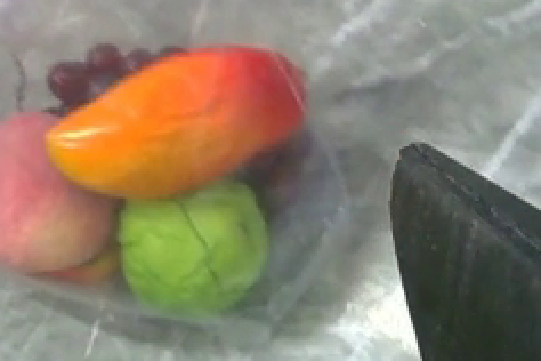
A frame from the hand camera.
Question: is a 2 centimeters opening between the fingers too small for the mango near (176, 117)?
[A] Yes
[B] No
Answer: A

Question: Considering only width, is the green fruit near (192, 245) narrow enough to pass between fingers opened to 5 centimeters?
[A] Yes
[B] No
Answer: B

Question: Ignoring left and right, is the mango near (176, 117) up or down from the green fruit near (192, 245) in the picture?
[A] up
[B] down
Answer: A

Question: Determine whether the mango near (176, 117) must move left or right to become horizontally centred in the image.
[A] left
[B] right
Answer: B

